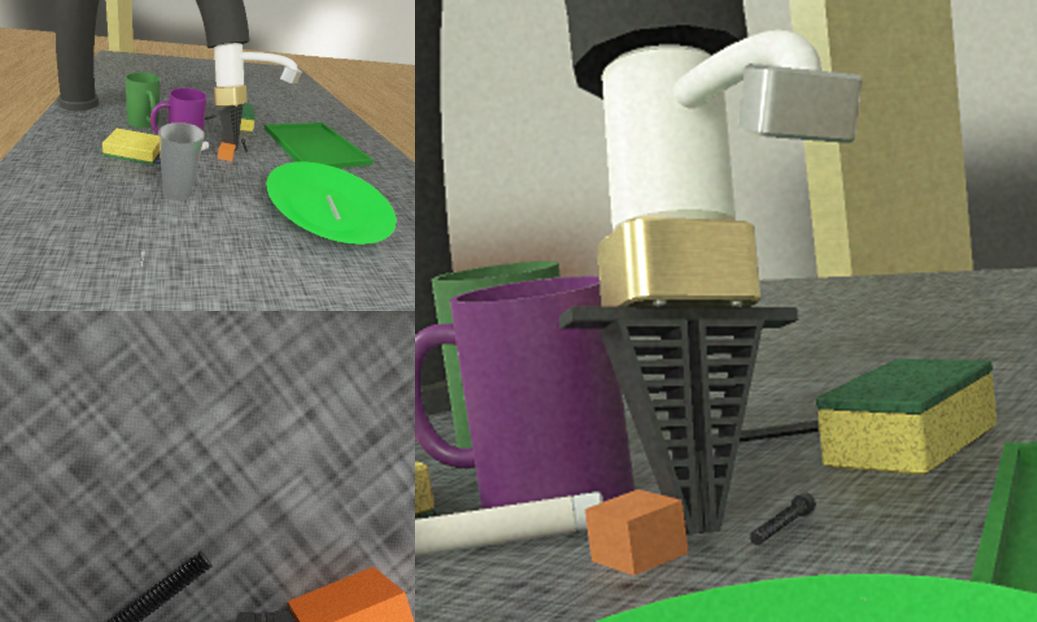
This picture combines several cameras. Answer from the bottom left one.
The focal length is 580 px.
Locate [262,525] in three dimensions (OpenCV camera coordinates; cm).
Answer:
(1.5, 1.7, 16.2)

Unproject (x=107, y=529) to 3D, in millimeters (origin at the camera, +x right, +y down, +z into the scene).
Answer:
(-26, 17, 158)

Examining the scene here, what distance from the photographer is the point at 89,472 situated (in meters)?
0.156

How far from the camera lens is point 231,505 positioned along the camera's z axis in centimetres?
16.0

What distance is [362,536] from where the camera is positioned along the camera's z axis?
0.542 feet

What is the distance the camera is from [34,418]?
15.3 centimetres

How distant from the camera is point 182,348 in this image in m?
0.154

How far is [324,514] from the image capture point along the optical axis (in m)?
0.163

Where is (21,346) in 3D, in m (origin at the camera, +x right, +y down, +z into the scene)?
(-0.046, -0.030, 0.150)

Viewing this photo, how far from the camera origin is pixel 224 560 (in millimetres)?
162

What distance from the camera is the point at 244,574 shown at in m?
0.163

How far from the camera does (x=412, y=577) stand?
16.8 cm
